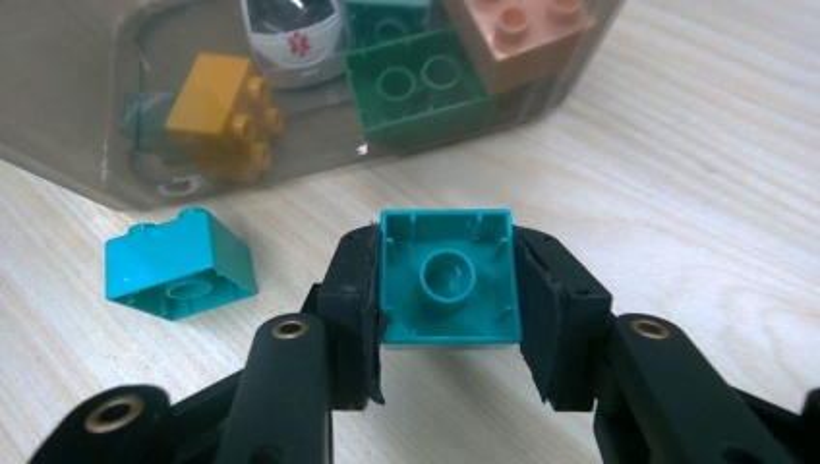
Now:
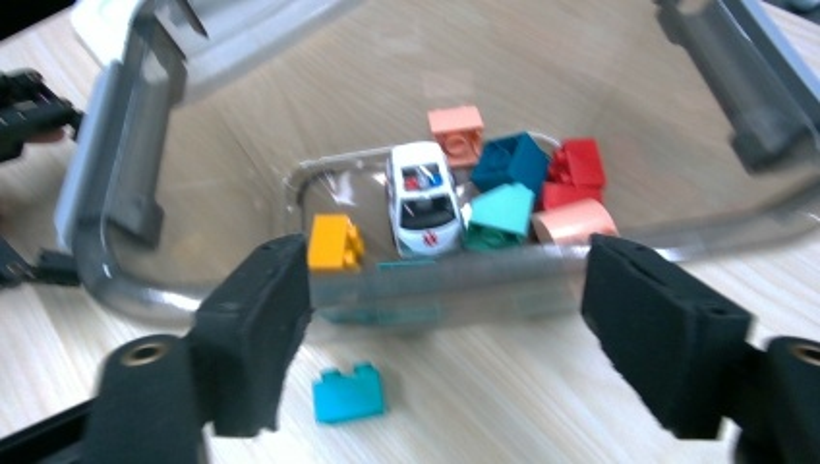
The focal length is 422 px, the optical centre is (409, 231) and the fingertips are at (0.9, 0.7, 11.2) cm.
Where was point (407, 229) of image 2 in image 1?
[266, 34]
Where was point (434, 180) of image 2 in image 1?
out of view
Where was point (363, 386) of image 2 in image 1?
[184, 236]
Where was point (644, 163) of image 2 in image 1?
out of view
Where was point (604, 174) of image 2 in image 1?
out of view
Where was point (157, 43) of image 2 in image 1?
out of view
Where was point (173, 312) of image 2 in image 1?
out of view
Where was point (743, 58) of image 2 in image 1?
out of view
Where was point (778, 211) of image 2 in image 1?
out of view
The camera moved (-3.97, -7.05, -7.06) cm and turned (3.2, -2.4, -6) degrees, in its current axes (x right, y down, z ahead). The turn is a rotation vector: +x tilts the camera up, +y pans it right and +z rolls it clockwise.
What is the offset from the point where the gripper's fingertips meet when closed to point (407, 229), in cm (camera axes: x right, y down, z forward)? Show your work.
In image 1: (266, 34)
Lens distortion: small
Without the rotation = (266, 34) rotated by (-3.2, 2.4, 6) degrees = (308, 52)
Parallax in y = 52 − 229 = -177 px
Pixels from centre = 52 − 231 = -179 px
Depth = (focal length × move down − pixels from centre × move ahead) ÷ parallax = (422 × (-7.05) − (-179) × (-7.06)) ÷ (-177) = (-2975.1 − 1263.74) ÷ (-177) = -4238.84 ÷ (-177) = 23.9 cm
Right of the camera = (x − centre x) × depth ÷ focal length = (407 − 409) × 23.9 ÷ 422 = -0.1 cm
Down from the camera = (y − centre y) × depth ÷ focal length = (229 − 231) × 23.9 ÷ 422 = -0.1 cm
From the fingertips = (right, down, depth) − fingertips = (-0.1, -0.1, 23.9) − (0.9, 0.7, 11.2) = (-1.0, -0.8, 12.7) cm
Between the fingers? no
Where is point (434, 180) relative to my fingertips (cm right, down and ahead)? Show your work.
In image 1: out of view, so can't triangulate
Depth by eye ≈ 23.0 cm
Right of the camera = (x − centre x) × depth ÷ focal length = (434 − 409) × 23.0 ÷ 422 = 1.4 cm
Down from the camera = (y − centre y) × depth ÷ focal length = (180 − 231) × 23.0 ÷ 422 = -2.8 cm
From the fingertips = (right, down, depth) − fingertips = (1.4, -2.8, 23.0) − (0.9, 0.7, 11.2) = (0.5, -3.5, 11.8) cm
Between the fingers? no
